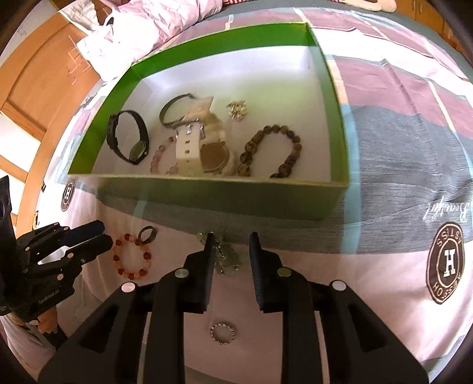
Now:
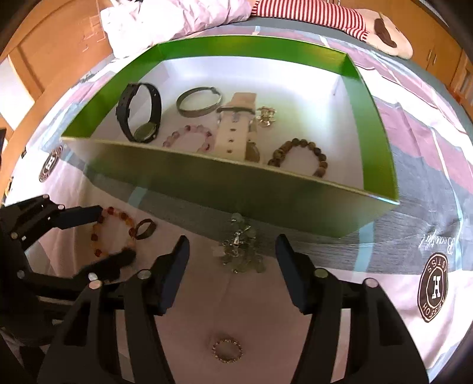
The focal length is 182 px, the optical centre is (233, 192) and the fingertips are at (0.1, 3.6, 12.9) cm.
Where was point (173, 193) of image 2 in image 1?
[165, 202]
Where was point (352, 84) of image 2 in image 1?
[316, 55]
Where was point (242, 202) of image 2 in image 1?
[221, 203]
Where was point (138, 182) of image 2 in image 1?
[139, 197]
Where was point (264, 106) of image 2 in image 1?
[234, 101]
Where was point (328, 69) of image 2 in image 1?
[295, 44]
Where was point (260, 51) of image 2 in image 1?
[232, 45]
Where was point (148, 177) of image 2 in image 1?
[146, 192]
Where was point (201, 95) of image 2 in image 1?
[179, 103]
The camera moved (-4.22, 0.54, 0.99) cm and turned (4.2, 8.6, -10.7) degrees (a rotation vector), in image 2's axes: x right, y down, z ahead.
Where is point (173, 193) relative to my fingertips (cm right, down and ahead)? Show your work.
In image 1: (165, 202)
Lens distortion: small
Corrected for the turn = (165, 202) rotated by (-4.2, -8.6, 10.7) degrees = (129, 200)
Parallax in x = 129 - 173 = -44 px
Pixels from centre = 129 - 233 = -104 px
Depth = (focal length · move right - pixels from centre · move ahead) / parallax = (182 · (-4.22) - (-104) · 0.99) / (-44) = (-768.04 - (-102.96)) / (-44) = -665.08 / (-44) = 15.1 cm
Right of the camera ≈ -5.2 cm
Down from the camera ≈ 0.1 cm
From the fingertips = (right, down, depth) - fingertips = (-5.2, 0.1, 15.1) - (0.1, 3.6, 12.9) = (-5.3, -3.5, 2.2) cm
Would the fingertips close on that exact spot? no
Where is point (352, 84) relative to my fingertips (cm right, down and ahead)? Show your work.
In image 1: (316, 55)
Lens distortion: too large to triangulate
Estimated depth ≈ 13.2 cm
Right of the camera ≈ 12.2 cm
Down from the camera ≈ -11.1 cm
From the fingertips = (right, down, depth) - fingertips = (12.2, -11.1, 13.2) - (0.1, 3.6, 12.9) = (12.1, -14.7, 0.3) cm
Would the fingertips close on that exact spot? no
